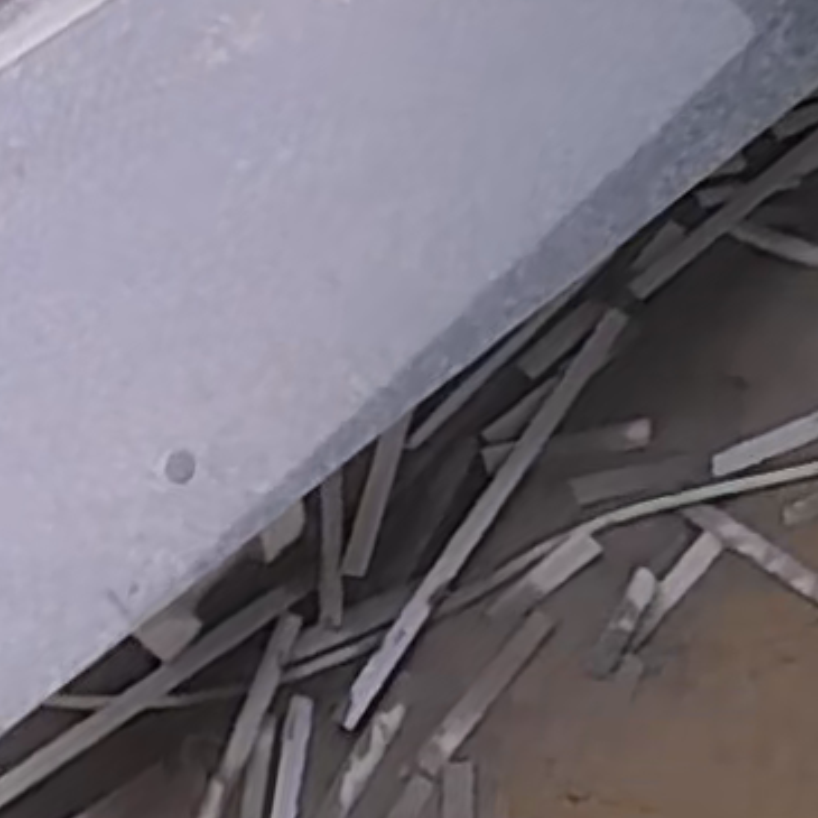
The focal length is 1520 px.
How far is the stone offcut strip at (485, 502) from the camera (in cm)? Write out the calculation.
Edges: (623, 310), (341, 725)
Real size: about 37.1 cm
Size in pixels = sqrt((623 - 341)^2 + (725 - 310)^2) = 502 px
Depth = focal length * real size / size in pixels = 1520 * 37.1 / 502 = 112.3 cm
